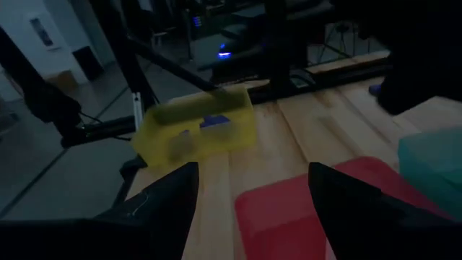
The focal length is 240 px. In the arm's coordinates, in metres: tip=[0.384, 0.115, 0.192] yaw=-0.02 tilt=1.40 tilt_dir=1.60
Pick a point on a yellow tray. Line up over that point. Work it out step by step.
Yellow tray: at (198, 134)
Where the gripper would land: below the picture
Offset right in the picture: about -0.119 m
Offset up in the picture: about 0.301 m
Picture right, in the arm's axes = (cos(yaw), sin(yaw)) = (cos(-0.02), sin(-0.02)) = (1.000, -0.020)
Picture up, in the arm's axes = (-sin(yaw), cos(yaw)) = (0.020, 1.000)
Move = offset right * picture right + offset up * picture up = -0.119 * (1.000, -0.020) + 0.301 * (0.020, 1.000) = (-0.113, 0.303) m
Goal = tip + move = (0.384, 0.115) + (-0.113, 0.303) = (0.271, 0.418) m
Distance to move = sqrt((-0.113)^2 + 0.303^2) = 0.323 m
Lined up already (within 0.02 m)? 0.323 >= 0.02, so no
